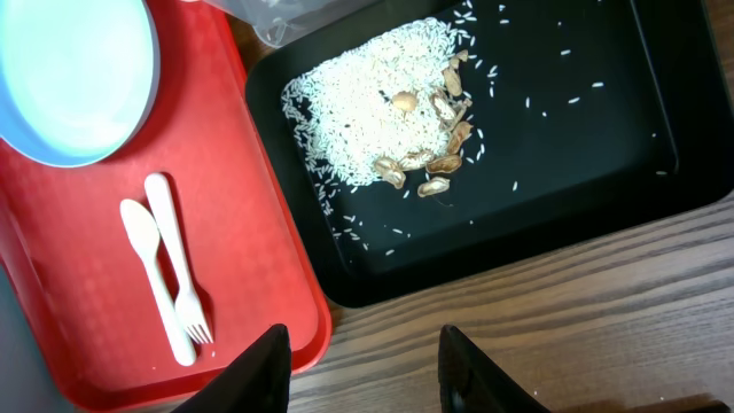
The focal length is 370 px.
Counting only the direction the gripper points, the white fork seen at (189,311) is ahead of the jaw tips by 18.7 cm.
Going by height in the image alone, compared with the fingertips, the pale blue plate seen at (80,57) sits higher.
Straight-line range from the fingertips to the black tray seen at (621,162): 24.8 cm.
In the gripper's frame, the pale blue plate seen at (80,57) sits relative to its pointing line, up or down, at 5.5 cm up.
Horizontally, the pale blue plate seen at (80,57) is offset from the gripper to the left.
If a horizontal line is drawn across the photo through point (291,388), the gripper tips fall above it.
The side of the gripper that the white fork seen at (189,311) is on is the left.
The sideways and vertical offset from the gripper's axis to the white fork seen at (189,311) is 15.5 cm left and 15.0 cm down.
